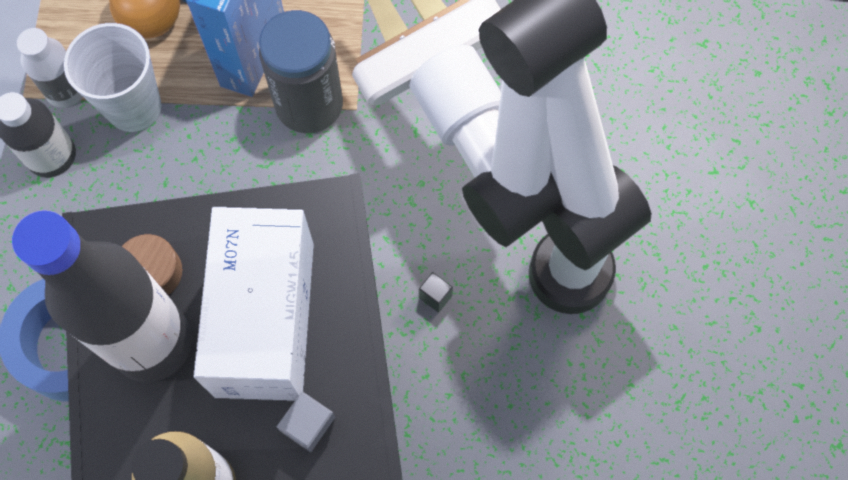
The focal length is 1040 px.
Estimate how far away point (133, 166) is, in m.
1.10
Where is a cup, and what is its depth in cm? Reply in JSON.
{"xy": [112, 72], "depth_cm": 109.6}
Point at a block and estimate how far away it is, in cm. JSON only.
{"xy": [306, 421], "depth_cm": 71.6}
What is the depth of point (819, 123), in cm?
111.6
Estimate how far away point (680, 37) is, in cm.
115.0
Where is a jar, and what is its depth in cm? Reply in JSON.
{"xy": [301, 71], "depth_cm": 98.1}
